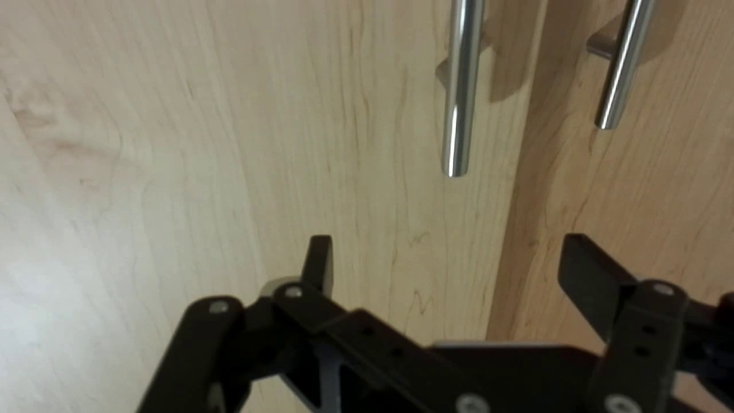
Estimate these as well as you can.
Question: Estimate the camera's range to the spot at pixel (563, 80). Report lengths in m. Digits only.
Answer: 0.237

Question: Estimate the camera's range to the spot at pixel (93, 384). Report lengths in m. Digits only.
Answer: 0.279

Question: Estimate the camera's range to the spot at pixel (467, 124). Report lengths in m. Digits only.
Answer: 0.170

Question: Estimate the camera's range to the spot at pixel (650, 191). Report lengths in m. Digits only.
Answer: 0.297

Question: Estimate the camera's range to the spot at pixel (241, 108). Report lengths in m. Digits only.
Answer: 0.189

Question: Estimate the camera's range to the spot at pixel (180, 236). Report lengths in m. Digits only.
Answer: 0.224

